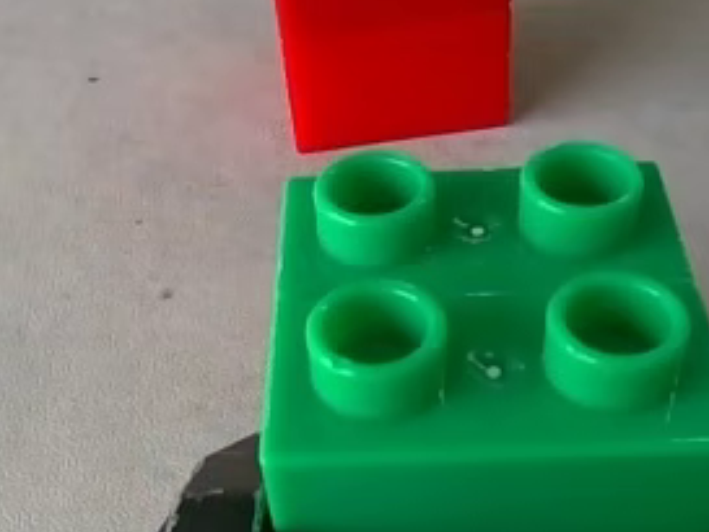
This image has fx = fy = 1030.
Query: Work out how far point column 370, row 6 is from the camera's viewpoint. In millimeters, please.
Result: 139 millimeters
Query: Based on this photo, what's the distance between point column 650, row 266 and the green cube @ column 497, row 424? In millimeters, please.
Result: 19 millimeters
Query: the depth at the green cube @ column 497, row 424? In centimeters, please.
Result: 6.9 centimeters
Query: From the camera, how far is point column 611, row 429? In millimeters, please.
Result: 68 millimeters
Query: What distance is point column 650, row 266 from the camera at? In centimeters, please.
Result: 7.9 centimeters
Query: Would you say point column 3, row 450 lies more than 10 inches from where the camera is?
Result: No
